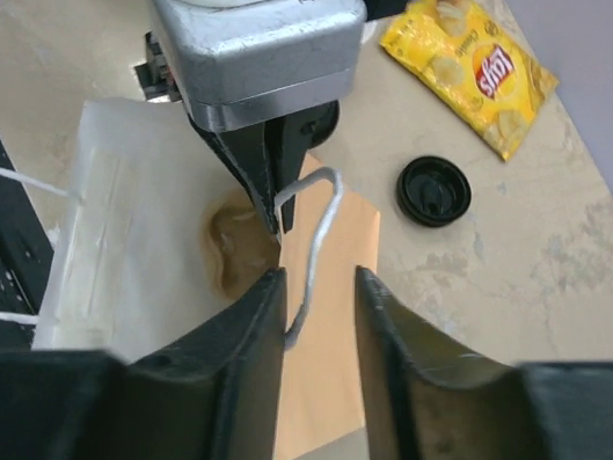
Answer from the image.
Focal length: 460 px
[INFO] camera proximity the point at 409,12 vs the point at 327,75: the point at 327,75
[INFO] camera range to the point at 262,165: 20 cm
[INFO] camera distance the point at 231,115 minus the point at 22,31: -38 cm
